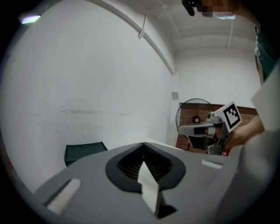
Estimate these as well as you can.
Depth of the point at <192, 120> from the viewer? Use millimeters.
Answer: 1075 mm
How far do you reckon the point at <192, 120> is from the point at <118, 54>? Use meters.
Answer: 1.492 m
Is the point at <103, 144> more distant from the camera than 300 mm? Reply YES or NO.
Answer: YES
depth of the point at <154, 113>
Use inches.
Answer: 35.9 in
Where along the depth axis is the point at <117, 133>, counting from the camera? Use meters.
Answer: 0.511 m
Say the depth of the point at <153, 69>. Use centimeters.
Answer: 83.4 cm
